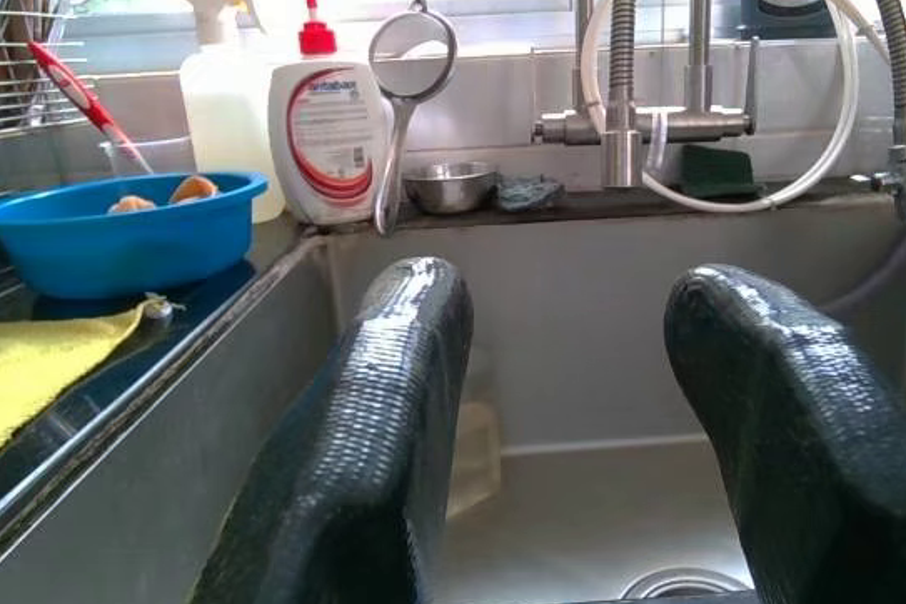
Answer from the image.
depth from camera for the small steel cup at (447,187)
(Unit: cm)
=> 55.2
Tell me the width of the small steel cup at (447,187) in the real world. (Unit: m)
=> 0.077
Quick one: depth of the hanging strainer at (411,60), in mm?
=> 565
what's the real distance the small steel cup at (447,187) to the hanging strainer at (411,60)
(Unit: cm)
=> 11.3
